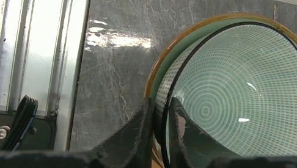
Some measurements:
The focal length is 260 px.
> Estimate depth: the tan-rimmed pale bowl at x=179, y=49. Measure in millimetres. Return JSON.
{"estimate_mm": 157}
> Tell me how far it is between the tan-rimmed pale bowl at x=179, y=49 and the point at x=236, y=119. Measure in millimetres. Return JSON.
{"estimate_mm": 61}
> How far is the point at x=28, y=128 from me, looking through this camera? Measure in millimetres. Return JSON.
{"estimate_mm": 214}
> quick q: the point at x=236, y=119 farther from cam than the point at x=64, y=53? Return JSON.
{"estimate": false}
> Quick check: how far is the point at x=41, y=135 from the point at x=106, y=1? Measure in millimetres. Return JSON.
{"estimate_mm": 119}
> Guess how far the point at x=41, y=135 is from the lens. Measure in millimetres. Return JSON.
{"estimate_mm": 216}
